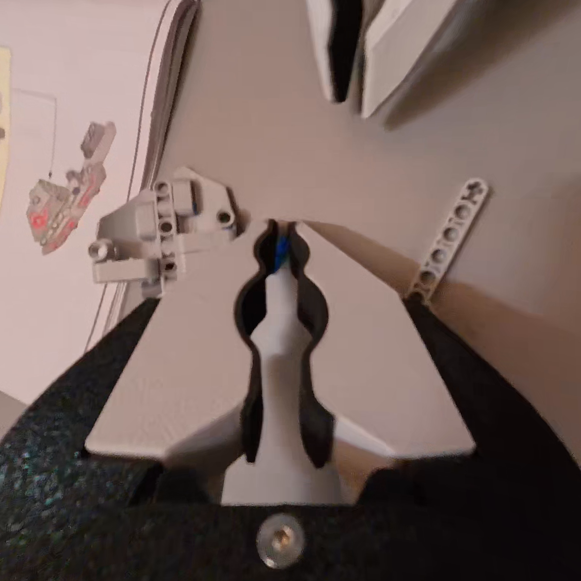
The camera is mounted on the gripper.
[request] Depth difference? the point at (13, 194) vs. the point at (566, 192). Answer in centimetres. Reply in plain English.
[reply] Estimated 6.2 cm.
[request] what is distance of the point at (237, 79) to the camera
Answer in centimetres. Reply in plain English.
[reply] 15.8 cm from the camera.
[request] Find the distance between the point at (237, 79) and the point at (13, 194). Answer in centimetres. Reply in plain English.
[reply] I get 12.4 cm.
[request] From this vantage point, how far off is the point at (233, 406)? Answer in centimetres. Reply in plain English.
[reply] It's about 7.2 cm away.
